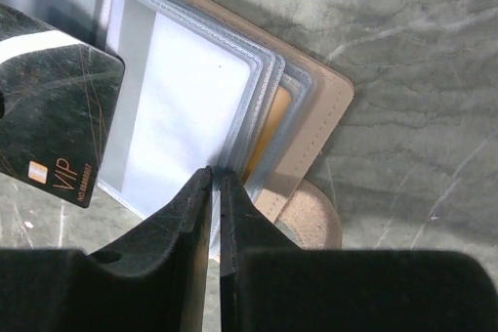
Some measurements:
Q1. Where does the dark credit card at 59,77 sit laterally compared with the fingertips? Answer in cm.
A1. 6.2 centimeters left

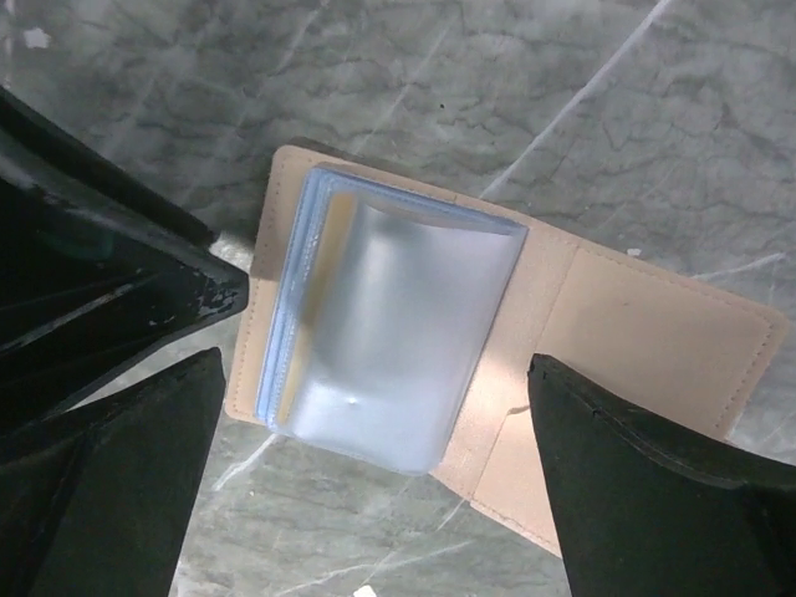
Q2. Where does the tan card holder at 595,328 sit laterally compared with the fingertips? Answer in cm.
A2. 7.1 centimeters right

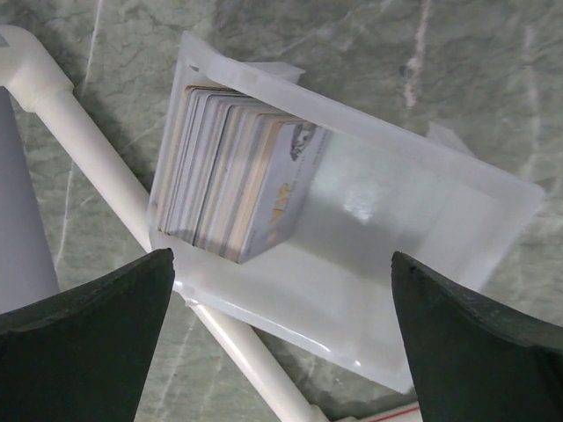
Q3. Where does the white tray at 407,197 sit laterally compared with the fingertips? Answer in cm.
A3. 7.4 centimeters right

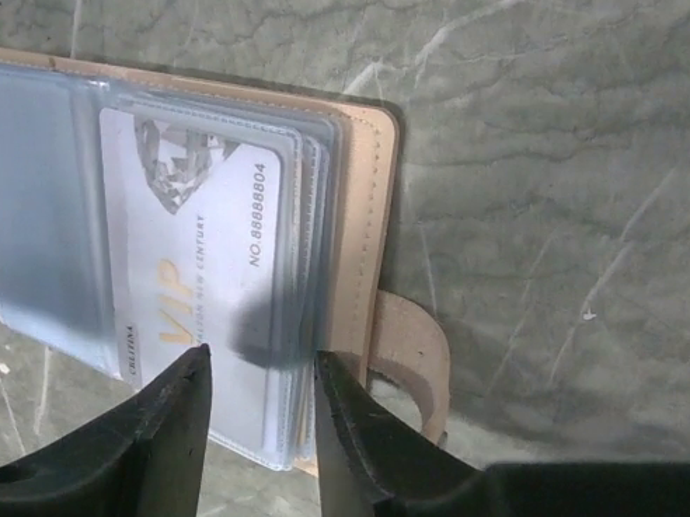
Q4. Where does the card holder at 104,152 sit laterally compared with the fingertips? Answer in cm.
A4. 4.1 centimeters left

